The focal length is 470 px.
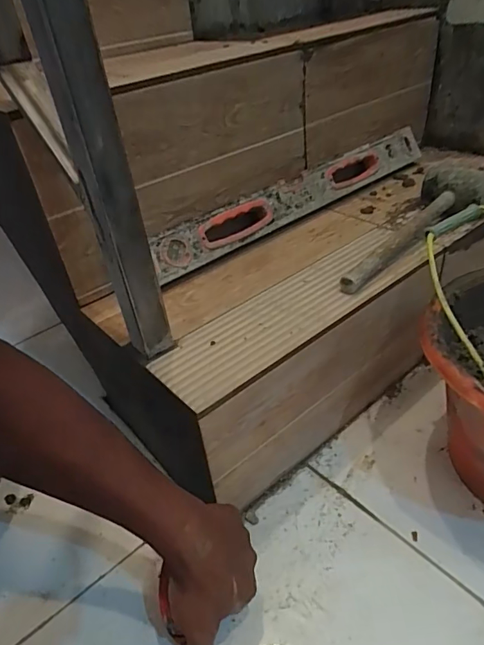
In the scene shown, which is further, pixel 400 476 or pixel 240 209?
pixel 240 209

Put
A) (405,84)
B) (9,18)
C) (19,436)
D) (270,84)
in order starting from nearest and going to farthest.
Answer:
(19,436) < (9,18) < (270,84) < (405,84)

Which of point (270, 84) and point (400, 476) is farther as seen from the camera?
point (270, 84)

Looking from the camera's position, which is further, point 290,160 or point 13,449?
point 290,160

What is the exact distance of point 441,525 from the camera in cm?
50.9

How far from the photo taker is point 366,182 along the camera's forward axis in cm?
77.9

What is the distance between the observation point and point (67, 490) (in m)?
0.36

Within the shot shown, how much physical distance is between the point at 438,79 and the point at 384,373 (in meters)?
0.59

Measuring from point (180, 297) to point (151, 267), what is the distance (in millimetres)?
138

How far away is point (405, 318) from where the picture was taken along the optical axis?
620mm

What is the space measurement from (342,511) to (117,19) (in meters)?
0.76

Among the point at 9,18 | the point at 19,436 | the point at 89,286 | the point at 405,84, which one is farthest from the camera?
the point at 405,84

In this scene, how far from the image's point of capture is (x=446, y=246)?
619 mm

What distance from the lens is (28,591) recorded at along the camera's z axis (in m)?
0.49

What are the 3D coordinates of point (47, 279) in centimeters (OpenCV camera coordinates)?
(-28.8, -6.3, 68.9)

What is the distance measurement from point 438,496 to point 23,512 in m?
0.50

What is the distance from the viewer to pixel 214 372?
0.45m

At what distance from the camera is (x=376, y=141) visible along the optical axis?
796mm

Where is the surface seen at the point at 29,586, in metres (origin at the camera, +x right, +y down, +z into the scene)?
(-0.231, 0.288, 0.497)

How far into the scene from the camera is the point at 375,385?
0.64 meters

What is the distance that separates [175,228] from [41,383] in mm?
305

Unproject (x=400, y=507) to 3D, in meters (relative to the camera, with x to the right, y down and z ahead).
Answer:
(0.182, 0.212, 0.529)

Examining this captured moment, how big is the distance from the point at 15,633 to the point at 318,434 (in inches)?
15.38
